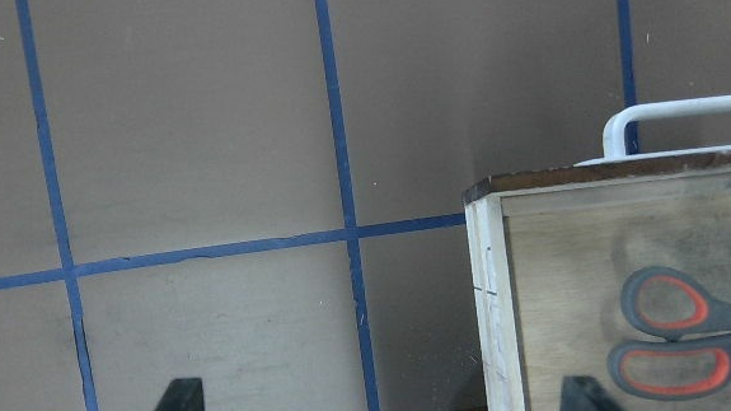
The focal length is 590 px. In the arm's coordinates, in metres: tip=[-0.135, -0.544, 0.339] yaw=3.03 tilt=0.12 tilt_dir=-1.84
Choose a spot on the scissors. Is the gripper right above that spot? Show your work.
Scissors: pixel (706, 316)
Where the gripper would land: (355, 250)
Gap right in the picture ≈ 0.224 m
Gap up in the picture ≈ -0.032 m
Picture right, in the arm's axes = (cos(yaw), sin(yaw)) = (cos(3.03), sin(3.03)) = (-0.994, 0.111)
Picture up, in the arm's axes = (-sin(yaw), cos(yaw)) = (-0.111, -0.994)
Move = gap right × picture right + gap up × picture up = 0.224 × (-0.994, 0.111) + (-0.032) × (-0.111, -0.994) = (-0.219, 0.057) m
New position = tip + move = (-0.135, -0.544) + (-0.219, 0.057) = (-0.354, -0.487) m
Distance to move = √((-0.219)² + 0.057²) = 0.226 m
Lined up (within 0.02 m)? 0.226 ≥ 0.02, so no
